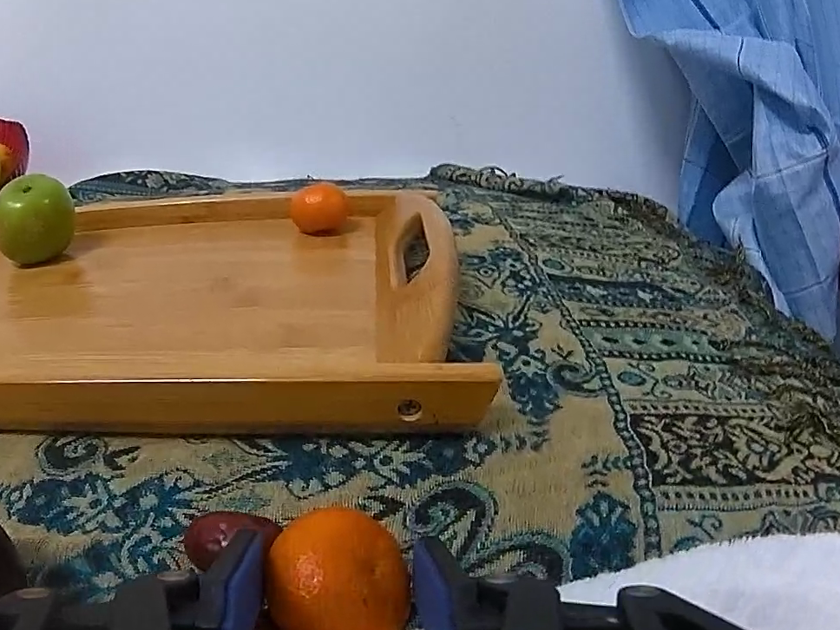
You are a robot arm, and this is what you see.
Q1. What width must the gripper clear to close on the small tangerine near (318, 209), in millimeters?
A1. 39 mm.

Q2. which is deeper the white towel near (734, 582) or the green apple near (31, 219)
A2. The green apple.

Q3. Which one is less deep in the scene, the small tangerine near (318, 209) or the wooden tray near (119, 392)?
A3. The wooden tray.

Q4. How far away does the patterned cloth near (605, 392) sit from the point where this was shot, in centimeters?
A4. 25.8 cm.

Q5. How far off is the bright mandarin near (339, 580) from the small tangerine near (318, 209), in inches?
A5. 11.4 in.

